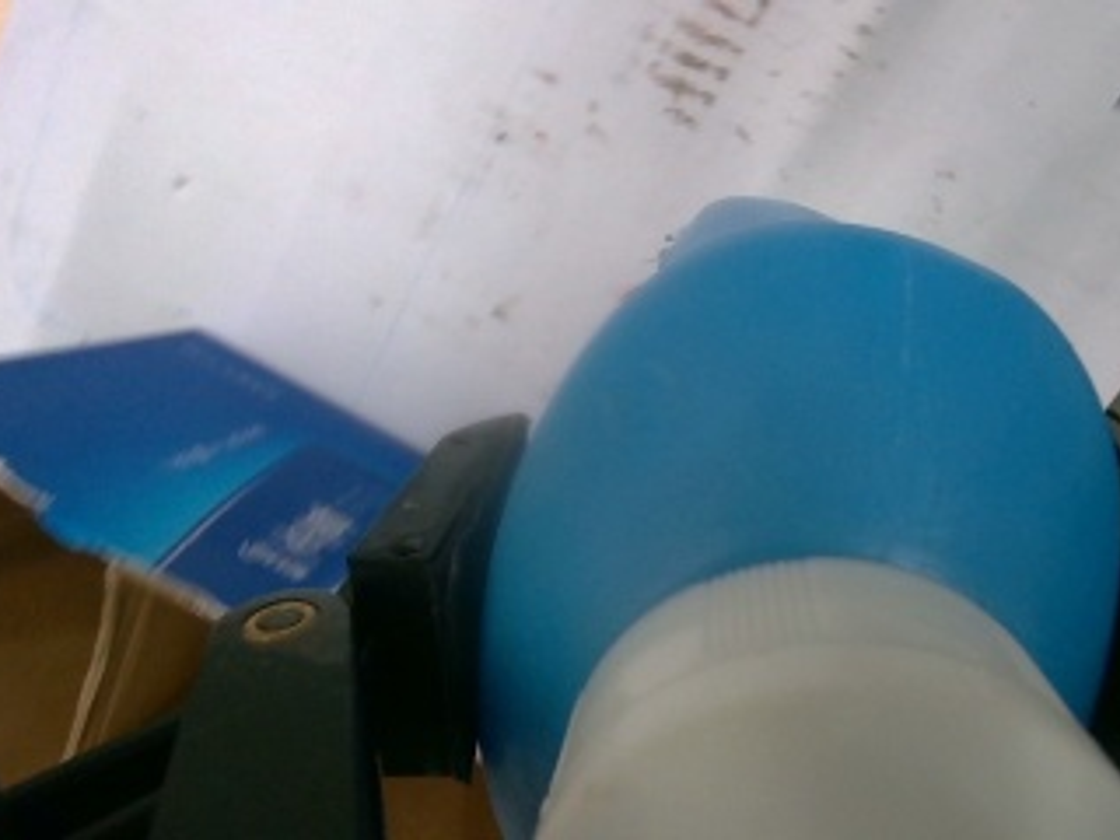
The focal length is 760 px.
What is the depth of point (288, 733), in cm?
5.5
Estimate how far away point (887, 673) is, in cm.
4.8
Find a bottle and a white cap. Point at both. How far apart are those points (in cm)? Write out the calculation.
Bottle: at (827, 404), depth ≈ 6.9 cm
White cap: at (817, 705), depth ≈ 4.7 cm
Difference in the image plane ≈ 2.0 cm
Depth difference = 6.9 - 4.7 = 2.2 cm
Straight-line distance = √(difference in the image plane² + depth difference²) = √(2.0² + 2.2²) = 3.0 cm
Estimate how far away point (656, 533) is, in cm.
6.9
